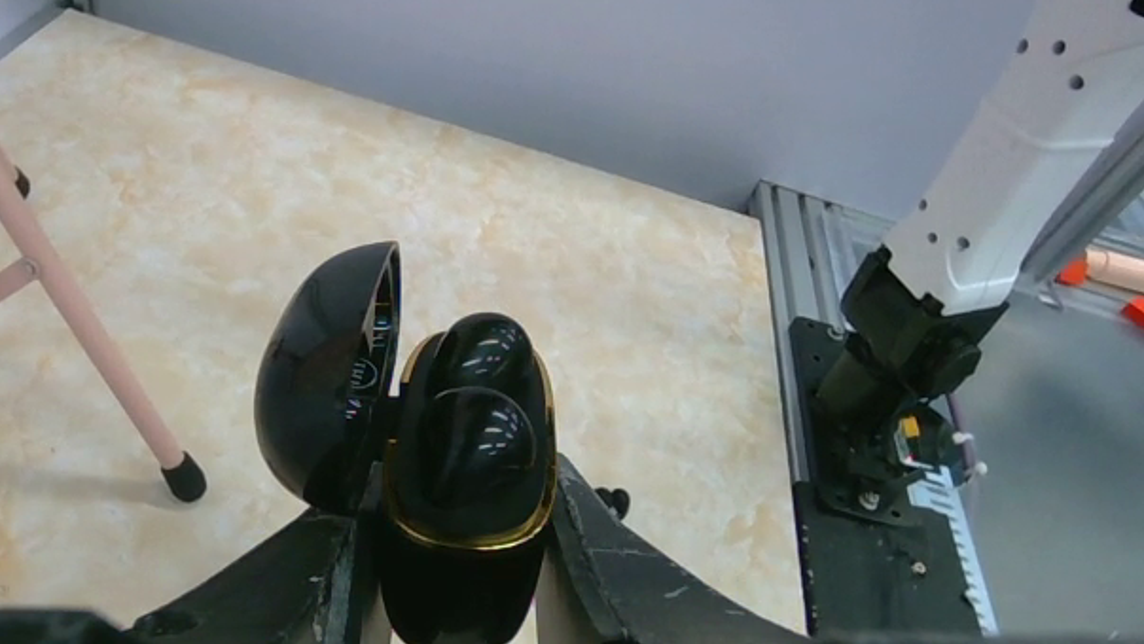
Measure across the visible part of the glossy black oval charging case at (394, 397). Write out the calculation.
Real span: about 5.1 cm
Opposite edges: (305, 282), (535, 580)
Span in pixels = sqrt((535 - 305)^2 + (580 - 282)^2) = 376 px
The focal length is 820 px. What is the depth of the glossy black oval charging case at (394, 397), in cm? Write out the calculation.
Depth = focal length * real span / span in pixels = 820 * 5.1 / 376 = 11.1 cm
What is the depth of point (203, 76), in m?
0.762
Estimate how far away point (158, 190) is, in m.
0.639
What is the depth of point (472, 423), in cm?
11.0
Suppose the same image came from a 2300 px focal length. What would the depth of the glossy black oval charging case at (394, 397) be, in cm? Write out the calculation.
Depth = focal length * real span / span in pixels = 2300 * 5.1 / 376 = 31.2 cm
